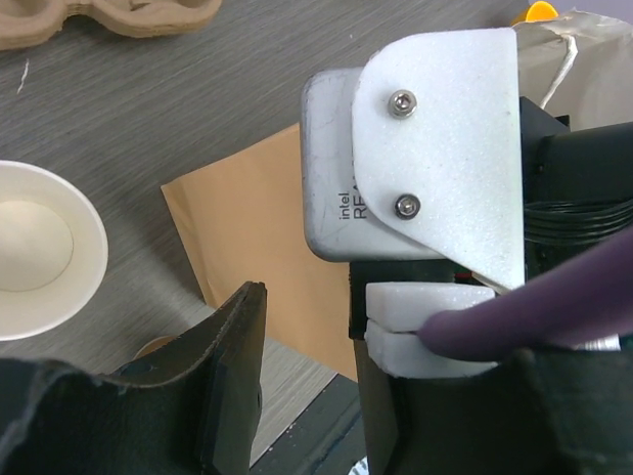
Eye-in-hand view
[request] what depth is the spot at pixel (494,294) at
[reply] ~7.4 cm.
[request] Straight-line distance, the spot at pixel (48,421) to the spot at pixel (131,216)?
[reply] ~31.7 cm.
[request] How far is the spot at pixel (21,277) located from the spot at pixel (141,347)?
[reply] ~10.3 cm.
[request] ok so the spot at pixel (430,169) and the spot at pixel (48,421), which one is further away from the camera in this shot
[reply] The spot at pixel (430,169).
[request] Give me the range from the camera to the spot at pixel (591,274).
[reply] ~4.3 cm.
